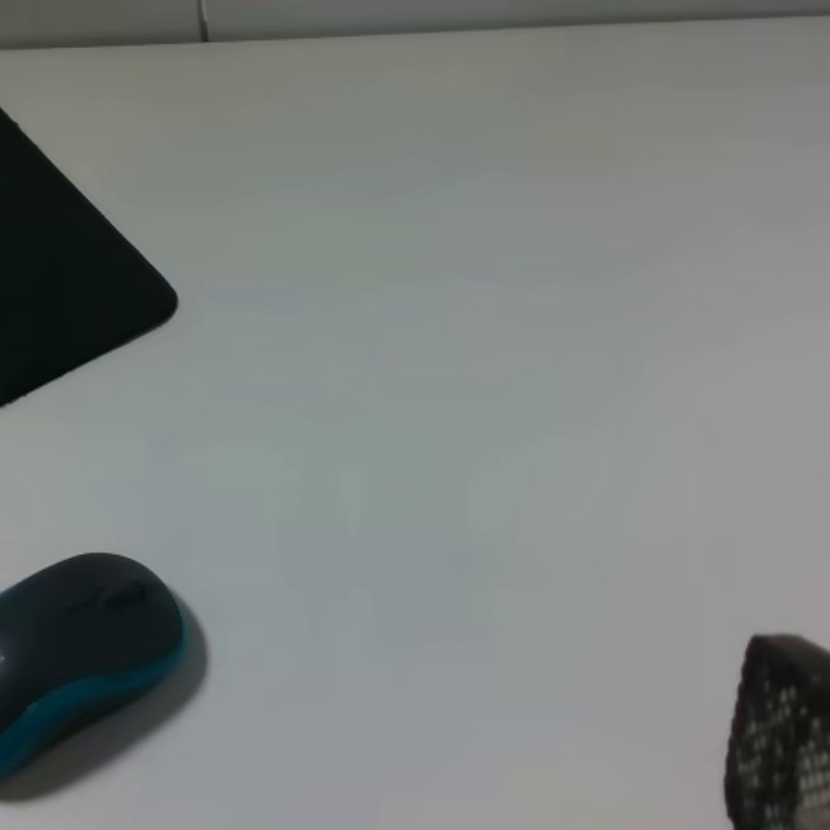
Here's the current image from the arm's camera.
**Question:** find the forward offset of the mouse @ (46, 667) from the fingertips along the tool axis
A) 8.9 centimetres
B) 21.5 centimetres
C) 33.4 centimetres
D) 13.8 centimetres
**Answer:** B

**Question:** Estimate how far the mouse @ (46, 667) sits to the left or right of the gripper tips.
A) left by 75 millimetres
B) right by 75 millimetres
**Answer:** A

